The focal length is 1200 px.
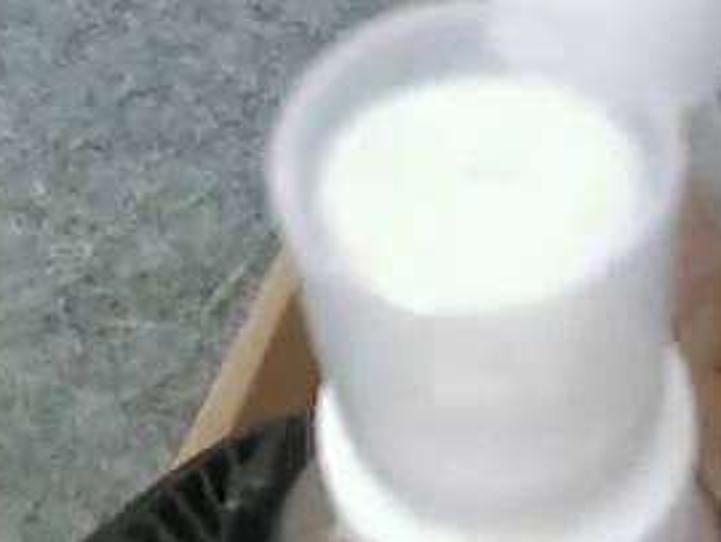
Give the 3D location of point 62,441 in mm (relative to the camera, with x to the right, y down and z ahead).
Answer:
(-67, 38, 282)

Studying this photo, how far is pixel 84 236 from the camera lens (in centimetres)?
31.8

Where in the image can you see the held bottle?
(473, 377)

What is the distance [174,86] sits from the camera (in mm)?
348

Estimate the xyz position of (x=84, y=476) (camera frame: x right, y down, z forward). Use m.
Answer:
(-0.061, 0.045, 0.276)

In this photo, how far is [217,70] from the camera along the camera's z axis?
352 mm

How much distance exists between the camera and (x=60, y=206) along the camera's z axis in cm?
32.3

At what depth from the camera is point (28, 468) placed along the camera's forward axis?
0.913 ft

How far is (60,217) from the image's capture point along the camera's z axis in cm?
32.1

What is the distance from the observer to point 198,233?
31.9cm

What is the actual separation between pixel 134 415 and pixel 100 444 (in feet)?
0.033

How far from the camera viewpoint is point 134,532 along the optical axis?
112 millimetres
